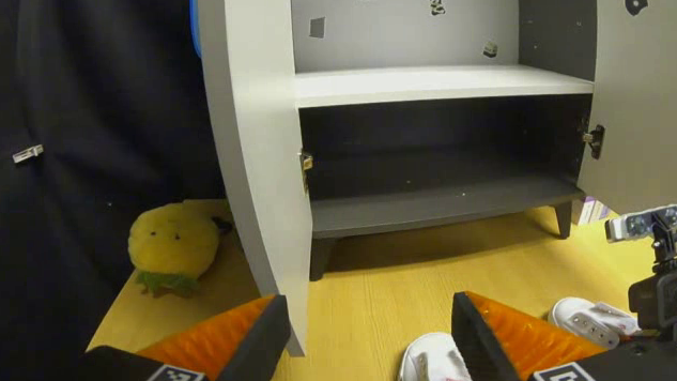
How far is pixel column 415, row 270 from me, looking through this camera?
I'd say 0.543 metres.
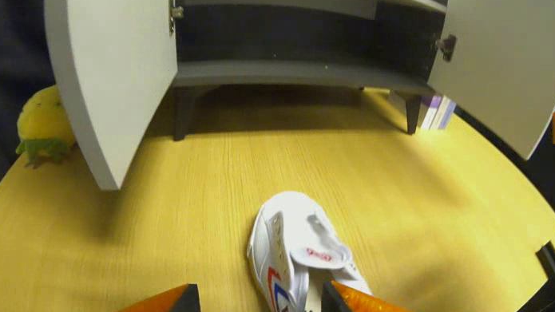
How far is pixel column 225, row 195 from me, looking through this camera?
I'd say 0.317 metres.
